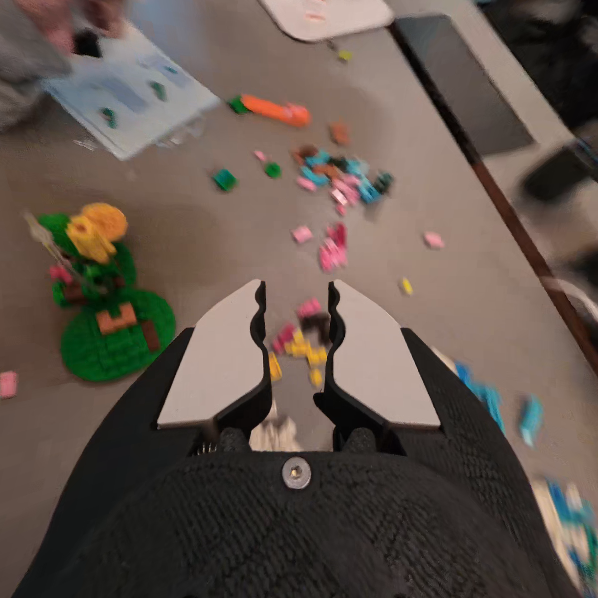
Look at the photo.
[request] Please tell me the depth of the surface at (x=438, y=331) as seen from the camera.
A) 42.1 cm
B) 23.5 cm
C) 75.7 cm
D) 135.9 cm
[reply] B) 23.5 cm
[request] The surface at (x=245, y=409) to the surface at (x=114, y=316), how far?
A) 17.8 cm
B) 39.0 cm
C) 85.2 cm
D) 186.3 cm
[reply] A) 17.8 cm
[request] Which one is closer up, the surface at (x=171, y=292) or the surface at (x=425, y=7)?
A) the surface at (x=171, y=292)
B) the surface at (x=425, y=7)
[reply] A) the surface at (x=171, y=292)
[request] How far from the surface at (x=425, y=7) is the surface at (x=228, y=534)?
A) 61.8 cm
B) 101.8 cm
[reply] A) 61.8 cm
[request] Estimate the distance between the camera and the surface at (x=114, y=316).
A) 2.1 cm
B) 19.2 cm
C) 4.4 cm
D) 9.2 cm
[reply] B) 19.2 cm
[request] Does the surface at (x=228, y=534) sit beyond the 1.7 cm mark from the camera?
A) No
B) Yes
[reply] B) Yes
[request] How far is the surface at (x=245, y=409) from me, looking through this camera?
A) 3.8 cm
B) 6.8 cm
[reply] B) 6.8 cm
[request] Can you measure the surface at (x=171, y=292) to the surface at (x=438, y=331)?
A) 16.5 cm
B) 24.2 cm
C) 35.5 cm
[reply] B) 24.2 cm
